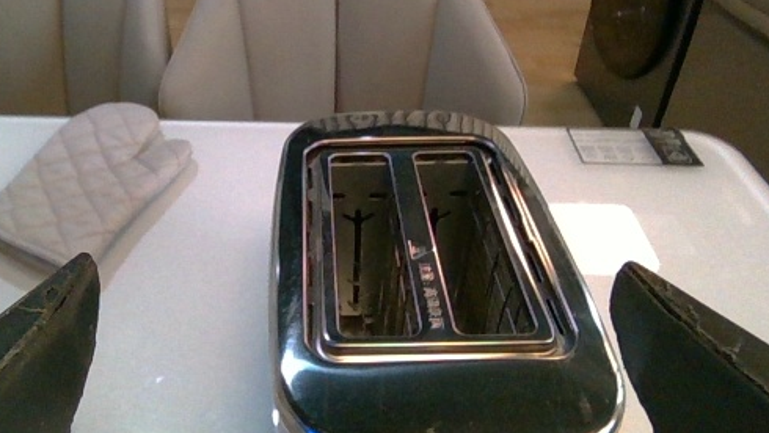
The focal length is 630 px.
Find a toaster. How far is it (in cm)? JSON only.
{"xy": [448, 375], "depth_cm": 26.0}
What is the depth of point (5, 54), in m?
1.021
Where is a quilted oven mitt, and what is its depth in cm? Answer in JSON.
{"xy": [109, 160], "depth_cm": 68.7}
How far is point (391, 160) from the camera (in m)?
0.397
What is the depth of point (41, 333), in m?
0.079
